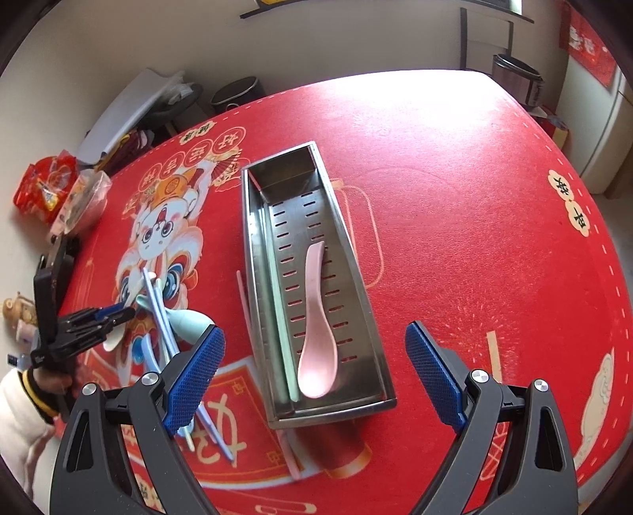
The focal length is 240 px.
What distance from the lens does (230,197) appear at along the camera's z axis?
32.4cm

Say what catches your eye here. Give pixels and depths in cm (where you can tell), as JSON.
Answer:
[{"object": "pink spoon", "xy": [317, 333], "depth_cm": 21.2}, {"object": "pale green chopstick", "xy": [277, 309], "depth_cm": 23.1}, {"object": "red snack bag", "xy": [44, 186]}, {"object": "covered bowl", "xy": [83, 202]}, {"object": "dark bin", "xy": [237, 95], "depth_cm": 81.7}]

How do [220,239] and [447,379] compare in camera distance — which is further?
[220,239]

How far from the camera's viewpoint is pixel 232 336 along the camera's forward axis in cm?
23.7

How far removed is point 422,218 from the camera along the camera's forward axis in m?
0.237

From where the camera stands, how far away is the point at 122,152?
0.621 metres

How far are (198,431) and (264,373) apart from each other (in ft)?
0.436

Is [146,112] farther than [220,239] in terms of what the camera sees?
Yes

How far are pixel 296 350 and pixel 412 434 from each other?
5.20 inches

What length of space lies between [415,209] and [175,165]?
457 millimetres

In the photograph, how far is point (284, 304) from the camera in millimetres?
235

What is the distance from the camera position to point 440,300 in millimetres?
200

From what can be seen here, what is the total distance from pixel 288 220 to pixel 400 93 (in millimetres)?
325

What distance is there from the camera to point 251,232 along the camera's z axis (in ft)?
0.772

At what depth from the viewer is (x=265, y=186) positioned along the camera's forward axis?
0.310 metres

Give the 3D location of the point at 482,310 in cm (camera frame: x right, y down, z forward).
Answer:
(15.8, 4.4, 18.3)

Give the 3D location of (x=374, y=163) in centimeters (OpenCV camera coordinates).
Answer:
(7.9, -12.7, 28.5)

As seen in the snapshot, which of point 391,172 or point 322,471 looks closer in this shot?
point 322,471
